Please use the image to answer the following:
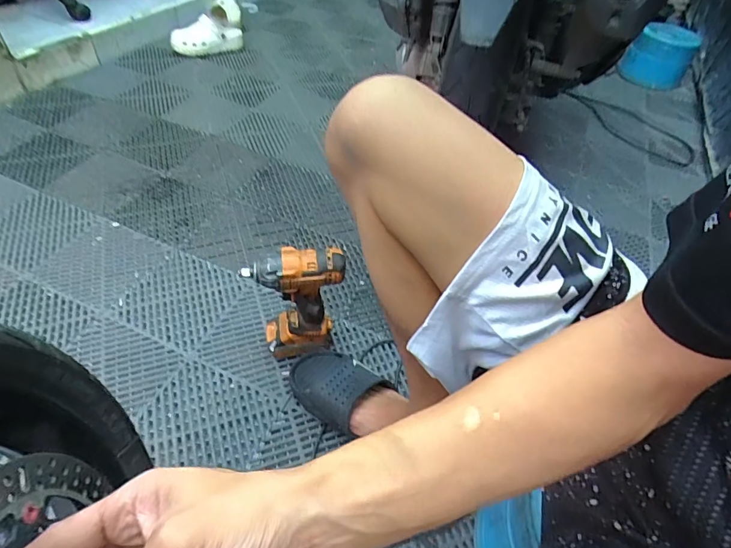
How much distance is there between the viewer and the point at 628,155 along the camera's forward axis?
1342 mm

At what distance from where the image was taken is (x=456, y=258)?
0.383 meters

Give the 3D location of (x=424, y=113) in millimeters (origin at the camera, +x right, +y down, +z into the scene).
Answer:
(51, -138, 366)

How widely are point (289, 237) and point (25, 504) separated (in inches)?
28.22

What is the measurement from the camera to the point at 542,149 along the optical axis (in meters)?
1.255

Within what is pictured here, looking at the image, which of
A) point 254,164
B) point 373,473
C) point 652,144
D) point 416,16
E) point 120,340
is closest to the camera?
point 373,473

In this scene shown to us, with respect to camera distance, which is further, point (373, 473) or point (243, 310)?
point (243, 310)

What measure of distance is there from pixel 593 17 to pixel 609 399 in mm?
758

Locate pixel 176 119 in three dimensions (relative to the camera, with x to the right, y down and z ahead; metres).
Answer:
(-0.559, -0.460, 1.267)

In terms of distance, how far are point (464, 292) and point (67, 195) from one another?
3.364 ft

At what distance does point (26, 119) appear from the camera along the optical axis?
4.004 feet

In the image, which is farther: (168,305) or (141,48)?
(141,48)

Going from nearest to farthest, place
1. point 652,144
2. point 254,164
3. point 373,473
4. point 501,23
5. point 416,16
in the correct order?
1. point 373,473
2. point 501,23
3. point 416,16
4. point 254,164
5. point 652,144

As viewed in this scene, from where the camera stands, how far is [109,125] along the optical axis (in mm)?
1195

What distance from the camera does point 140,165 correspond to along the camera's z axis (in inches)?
43.90

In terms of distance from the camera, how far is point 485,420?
257 mm

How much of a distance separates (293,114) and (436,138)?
41.06 inches

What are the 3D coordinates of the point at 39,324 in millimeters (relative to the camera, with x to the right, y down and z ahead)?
(-592, 91, 778)

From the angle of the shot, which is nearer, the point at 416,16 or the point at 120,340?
the point at 120,340

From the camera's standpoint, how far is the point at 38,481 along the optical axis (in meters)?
0.341

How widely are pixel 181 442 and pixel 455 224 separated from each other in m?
0.561

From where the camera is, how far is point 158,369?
0.743 m

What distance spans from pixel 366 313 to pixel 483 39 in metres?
0.514
